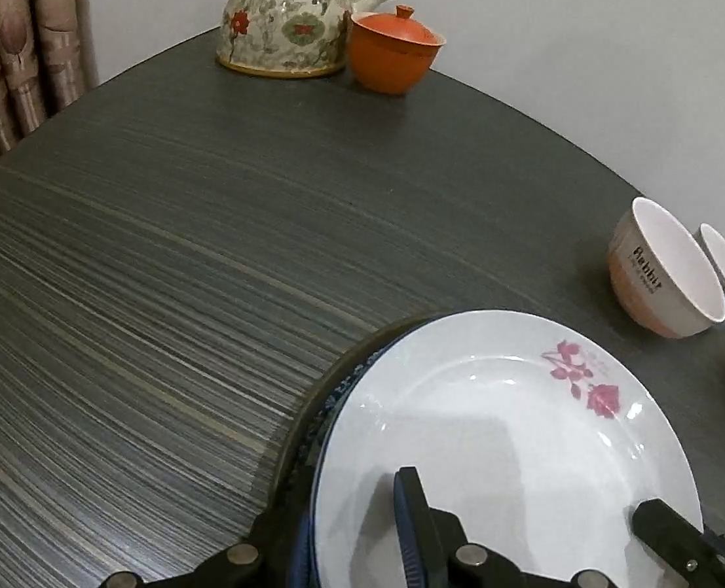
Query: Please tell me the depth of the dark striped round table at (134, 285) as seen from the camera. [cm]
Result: 18.4
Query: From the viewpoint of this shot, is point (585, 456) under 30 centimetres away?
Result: Yep.
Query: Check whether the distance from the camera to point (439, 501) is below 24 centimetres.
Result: Yep.
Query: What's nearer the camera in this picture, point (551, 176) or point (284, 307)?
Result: point (284, 307)
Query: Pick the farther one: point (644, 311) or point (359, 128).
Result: point (359, 128)
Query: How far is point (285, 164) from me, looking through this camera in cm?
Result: 25.9
